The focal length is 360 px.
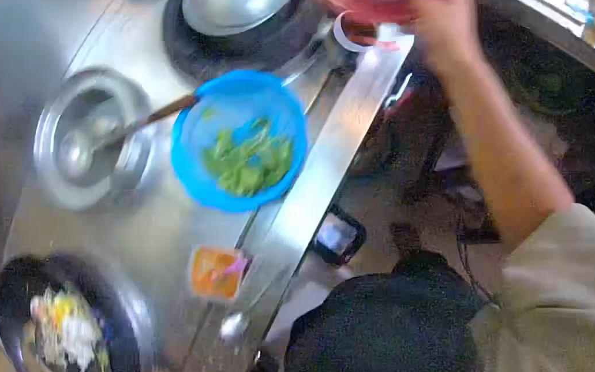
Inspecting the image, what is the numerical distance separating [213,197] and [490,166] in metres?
0.429

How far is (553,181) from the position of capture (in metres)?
0.303

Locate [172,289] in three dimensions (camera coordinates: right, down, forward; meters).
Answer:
(-0.257, 0.207, 0.668)

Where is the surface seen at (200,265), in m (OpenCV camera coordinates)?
(-0.187, 0.150, 0.648)

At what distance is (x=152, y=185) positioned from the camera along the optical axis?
2.296 ft

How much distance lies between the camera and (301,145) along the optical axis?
576 mm

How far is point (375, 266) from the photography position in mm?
1237

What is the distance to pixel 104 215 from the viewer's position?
0.655 metres

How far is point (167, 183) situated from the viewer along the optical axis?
718 millimetres

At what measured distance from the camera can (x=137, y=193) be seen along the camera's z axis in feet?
2.211

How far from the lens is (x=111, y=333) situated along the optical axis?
24.54 inches

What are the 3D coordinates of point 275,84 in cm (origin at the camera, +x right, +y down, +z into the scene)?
(-4.5, -19.0, 65.8)

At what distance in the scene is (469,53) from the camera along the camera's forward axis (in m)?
0.341

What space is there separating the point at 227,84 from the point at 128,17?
468mm

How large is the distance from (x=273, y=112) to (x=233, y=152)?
107 millimetres
